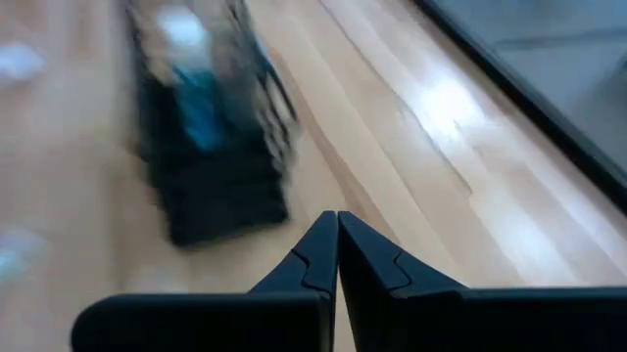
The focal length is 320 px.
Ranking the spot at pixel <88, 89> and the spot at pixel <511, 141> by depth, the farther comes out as the spot at pixel <511, 141>.
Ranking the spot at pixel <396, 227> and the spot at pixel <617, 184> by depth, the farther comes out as the spot at pixel <617, 184>.
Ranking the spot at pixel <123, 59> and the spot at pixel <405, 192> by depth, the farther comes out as the spot at pixel <123, 59>.
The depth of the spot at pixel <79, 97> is 286 mm.
